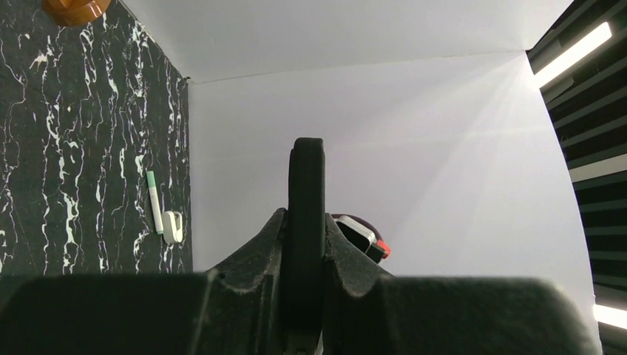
Which is the more faraway one, pixel 372,88 or pixel 341,29?
Answer: In terms of distance to the camera, between pixel 372,88 and pixel 341,29 the larger belongs to pixel 372,88.
camera to pixel 548,170 distance pls
Answer: Pixel 548,170 appears at a camera distance of 81.7 cm.
What distance is pixel 35,87 from the camera at?
Answer: The depth of pixel 35,87 is 37.1 cm.
Which is closer to where the photo was taken from, pixel 263,38 or pixel 600,63?
Answer: Measured from the camera, the closer of pixel 263,38 and pixel 600,63 is pixel 263,38.
Report the point-to-point distance between pixel 39,274 and pixel 600,63.
Answer: Measured point to point, pixel 39,274 and pixel 600,63 are 250.1 cm apart.
I want to know how far pixel 39,274 is from the camera.
Answer: The estimated depth of pixel 39,274 from the camera is 35.0 cm.
